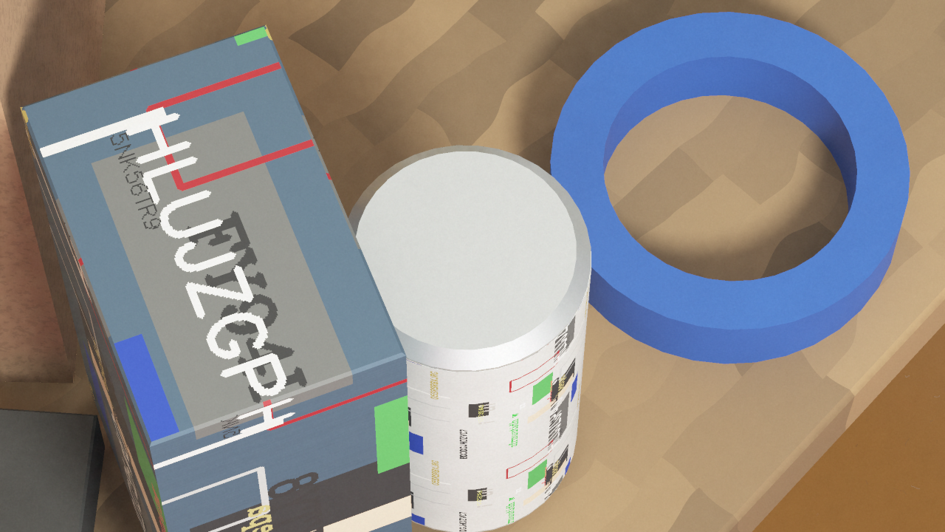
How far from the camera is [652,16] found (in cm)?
101.1

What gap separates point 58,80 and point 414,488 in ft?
0.501

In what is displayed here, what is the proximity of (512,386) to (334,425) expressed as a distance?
2.83 inches

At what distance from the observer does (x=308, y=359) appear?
765mm

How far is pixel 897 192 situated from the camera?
95.7 centimetres

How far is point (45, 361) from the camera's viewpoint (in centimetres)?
94.1

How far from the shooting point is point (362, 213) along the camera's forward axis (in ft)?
2.766

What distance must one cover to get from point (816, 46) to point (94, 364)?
250mm

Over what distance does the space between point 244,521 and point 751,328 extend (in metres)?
0.190

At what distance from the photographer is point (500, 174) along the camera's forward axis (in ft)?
2.783

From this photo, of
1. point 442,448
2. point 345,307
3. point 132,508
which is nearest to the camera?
point 345,307

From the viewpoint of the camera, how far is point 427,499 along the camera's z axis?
0.910 meters

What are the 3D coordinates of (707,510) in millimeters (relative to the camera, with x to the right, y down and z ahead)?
(69, 71, 938)

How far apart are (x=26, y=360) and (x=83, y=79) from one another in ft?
0.288

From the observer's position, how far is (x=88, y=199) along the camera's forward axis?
78.3 centimetres

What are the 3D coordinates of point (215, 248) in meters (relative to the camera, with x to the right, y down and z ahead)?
(-0.062, -0.004, 0.778)

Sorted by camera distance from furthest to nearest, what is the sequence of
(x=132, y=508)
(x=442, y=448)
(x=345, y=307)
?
(x=132, y=508)
(x=442, y=448)
(x=345, y=307)

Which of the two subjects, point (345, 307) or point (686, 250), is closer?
point (345, 307)

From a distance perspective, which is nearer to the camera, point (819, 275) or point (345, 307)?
point (345, 307)

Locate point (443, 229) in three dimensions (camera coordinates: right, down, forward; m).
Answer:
(-0.008, -0.010, 0.841)

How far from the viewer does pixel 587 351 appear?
3.149 ft

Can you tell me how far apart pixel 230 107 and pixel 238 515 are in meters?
0.104

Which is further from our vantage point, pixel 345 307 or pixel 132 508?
pixel 132 508
